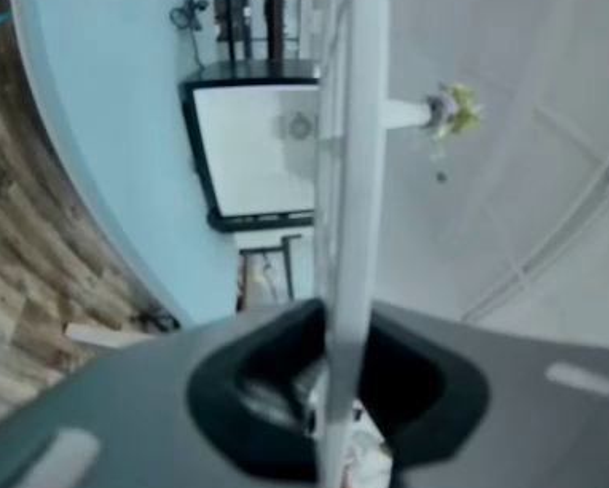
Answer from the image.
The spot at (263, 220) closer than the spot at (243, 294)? Yes.
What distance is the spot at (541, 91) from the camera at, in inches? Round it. 56 in.
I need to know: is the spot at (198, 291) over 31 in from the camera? No.
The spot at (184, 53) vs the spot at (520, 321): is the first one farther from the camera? No.
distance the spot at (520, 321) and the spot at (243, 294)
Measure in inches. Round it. 125 in.
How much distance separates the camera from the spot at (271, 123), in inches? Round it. 20 in.
